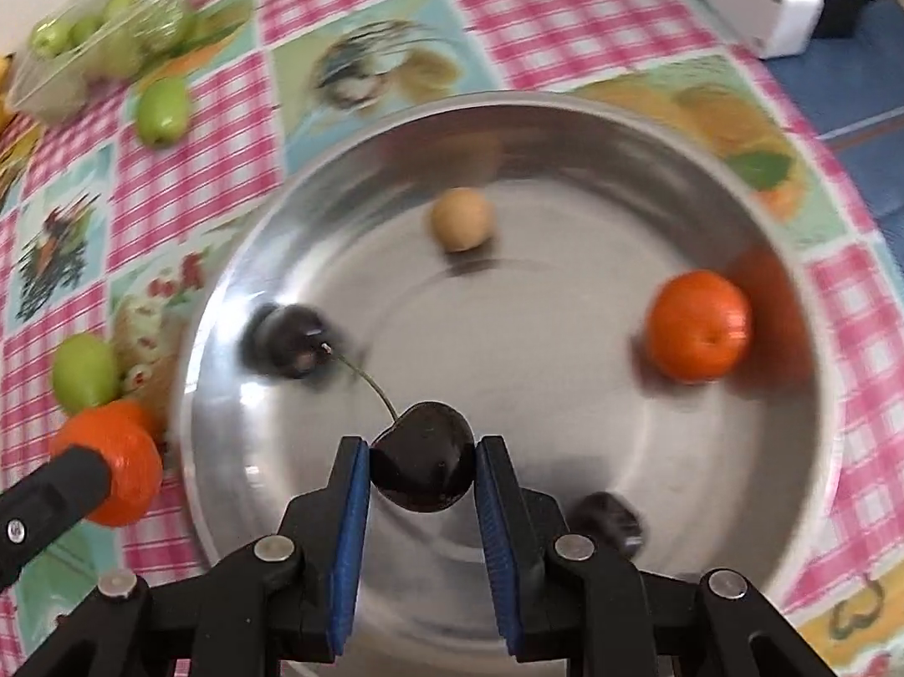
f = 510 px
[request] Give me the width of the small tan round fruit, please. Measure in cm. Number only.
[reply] 2.6
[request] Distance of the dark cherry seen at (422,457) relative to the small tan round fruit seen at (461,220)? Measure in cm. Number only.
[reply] 10.1
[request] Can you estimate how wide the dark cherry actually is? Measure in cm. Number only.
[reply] 2.7
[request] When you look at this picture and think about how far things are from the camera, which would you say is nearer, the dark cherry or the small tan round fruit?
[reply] dark cherry
